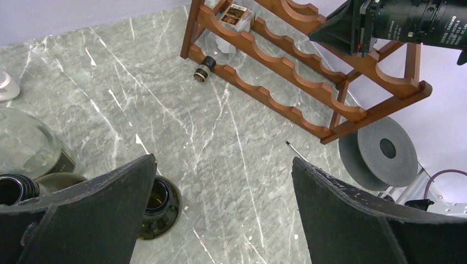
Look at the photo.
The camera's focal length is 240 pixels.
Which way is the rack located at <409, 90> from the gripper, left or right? right
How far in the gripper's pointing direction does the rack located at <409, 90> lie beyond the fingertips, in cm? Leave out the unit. 23.0
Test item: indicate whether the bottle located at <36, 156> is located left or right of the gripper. left
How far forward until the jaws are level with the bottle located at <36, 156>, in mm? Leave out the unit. 75
